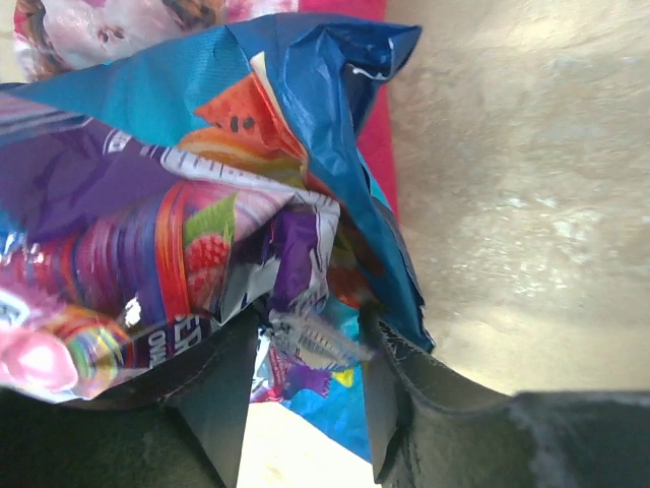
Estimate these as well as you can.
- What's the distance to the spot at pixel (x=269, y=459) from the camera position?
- Around 13.1 inches.
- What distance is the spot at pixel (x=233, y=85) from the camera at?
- Approximately 4.1 inches.
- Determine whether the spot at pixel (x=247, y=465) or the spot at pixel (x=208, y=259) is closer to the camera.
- The spot at pixel (x=208, y=259), it seems.
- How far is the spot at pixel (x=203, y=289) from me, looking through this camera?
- Its depth is about 3.9 inches.
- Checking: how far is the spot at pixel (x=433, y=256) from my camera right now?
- Estimated at 7.6 inches.
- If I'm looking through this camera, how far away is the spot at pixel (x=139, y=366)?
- Somewhere near 4.0 inches.
